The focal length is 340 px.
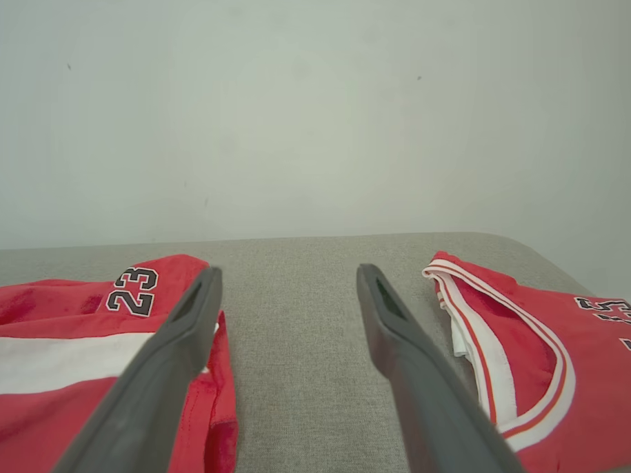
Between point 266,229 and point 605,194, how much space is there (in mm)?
672

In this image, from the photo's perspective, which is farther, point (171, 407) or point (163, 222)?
point (163, 222)

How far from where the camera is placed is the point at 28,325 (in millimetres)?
212

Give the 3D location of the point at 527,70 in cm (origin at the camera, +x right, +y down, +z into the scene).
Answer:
(35.1, -27.5, 58.9)

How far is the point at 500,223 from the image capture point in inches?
27.34

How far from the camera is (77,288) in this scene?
0.861 feet

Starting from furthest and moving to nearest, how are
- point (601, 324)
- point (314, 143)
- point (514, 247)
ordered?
point (314, 143) > point (514, 247) > point (601, 324)

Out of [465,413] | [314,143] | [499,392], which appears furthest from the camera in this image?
[314,143]

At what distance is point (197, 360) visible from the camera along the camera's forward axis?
83mm

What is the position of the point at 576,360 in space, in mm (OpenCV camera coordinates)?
(185, 88, 235)

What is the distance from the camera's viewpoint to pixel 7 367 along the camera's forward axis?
0.190 m

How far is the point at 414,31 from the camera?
56.1cm

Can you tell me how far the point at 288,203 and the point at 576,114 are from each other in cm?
53.5

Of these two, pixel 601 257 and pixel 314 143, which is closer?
pixel 314 143

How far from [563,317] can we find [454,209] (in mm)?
424

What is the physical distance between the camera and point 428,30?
1.842ft

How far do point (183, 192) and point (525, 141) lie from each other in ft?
2.091

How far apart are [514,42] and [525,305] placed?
488 millimetres

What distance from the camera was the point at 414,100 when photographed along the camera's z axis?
0.601 m

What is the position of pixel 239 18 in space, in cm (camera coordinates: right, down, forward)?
(-11.8, -33.7, 54.1)

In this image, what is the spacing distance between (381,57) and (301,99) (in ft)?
0.471

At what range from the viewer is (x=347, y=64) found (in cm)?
57.5

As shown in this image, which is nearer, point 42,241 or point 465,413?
point 465,413
